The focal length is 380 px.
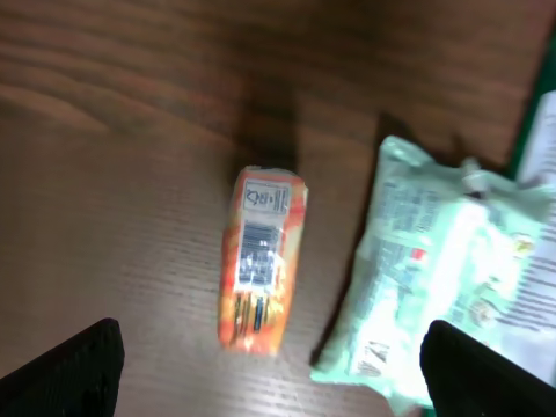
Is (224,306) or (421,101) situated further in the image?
(421,101)

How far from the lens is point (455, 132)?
0.19 meters

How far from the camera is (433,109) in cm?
19.0

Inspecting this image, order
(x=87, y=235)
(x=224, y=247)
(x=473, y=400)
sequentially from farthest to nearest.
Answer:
(x=87, y=235) > (x=224, y=247) > (x=473, y=400)

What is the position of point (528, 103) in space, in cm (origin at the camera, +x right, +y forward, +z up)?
(12.5, 18.9, 5.3)

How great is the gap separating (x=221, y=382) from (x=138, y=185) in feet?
0.39

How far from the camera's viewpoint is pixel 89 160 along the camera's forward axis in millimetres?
191

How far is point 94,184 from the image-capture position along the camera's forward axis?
19.3 cm

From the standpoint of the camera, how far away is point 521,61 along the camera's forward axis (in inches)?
7.39

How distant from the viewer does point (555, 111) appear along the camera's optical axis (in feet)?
0.60

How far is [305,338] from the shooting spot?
206 mm

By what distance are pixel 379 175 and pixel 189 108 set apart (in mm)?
99

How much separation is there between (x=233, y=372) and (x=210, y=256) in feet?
0.22

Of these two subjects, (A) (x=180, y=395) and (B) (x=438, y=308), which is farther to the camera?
(A) (x=180, y=395)

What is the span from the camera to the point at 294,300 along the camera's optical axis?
0.20 meters

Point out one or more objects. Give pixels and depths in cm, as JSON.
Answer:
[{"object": "pale green pouch", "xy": [429, 278], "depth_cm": 17.3}]

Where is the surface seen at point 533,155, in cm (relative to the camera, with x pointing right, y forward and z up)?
(12.4, 18.5, 2.6)

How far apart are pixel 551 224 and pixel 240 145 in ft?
0.52
